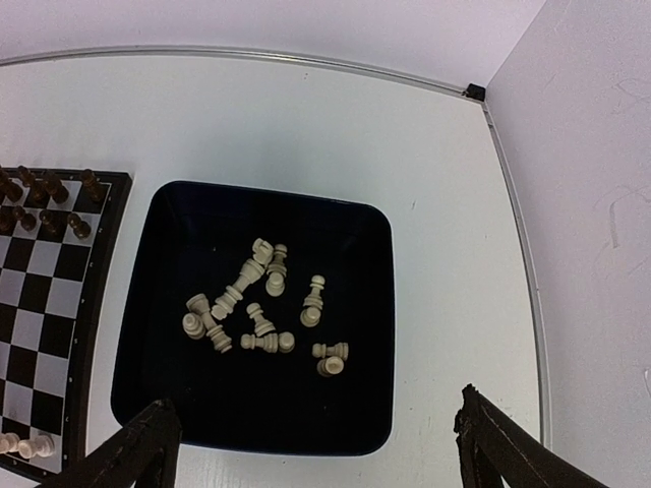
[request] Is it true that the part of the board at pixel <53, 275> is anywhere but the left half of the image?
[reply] No.
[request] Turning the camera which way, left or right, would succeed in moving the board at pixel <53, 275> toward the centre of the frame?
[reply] Left.
